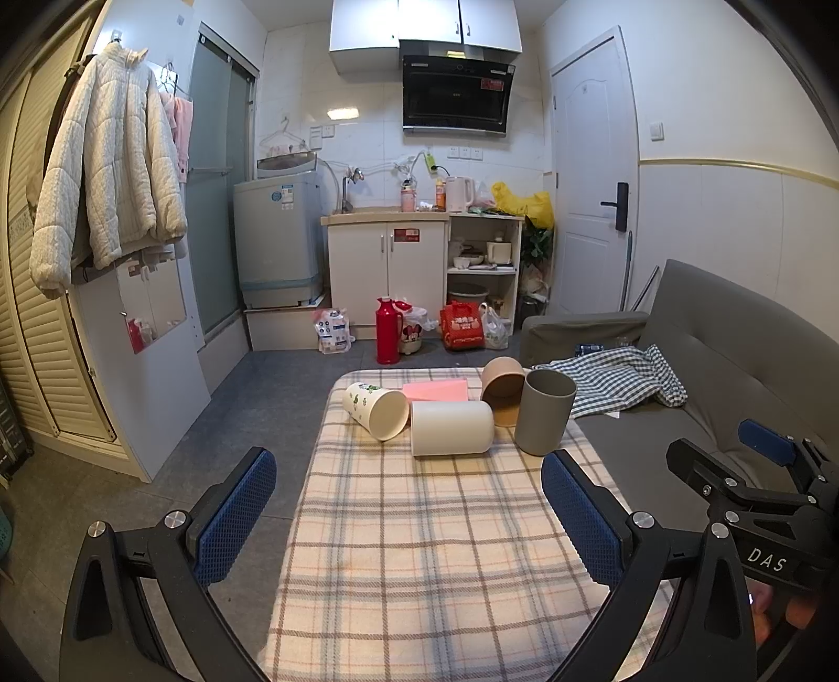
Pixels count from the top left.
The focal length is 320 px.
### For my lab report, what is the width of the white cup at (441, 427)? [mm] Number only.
68

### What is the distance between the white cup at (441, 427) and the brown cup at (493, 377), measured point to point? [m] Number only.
0.119

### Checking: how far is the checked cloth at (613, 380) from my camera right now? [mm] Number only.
864

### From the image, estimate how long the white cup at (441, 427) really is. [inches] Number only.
4.1

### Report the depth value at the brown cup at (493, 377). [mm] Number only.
448

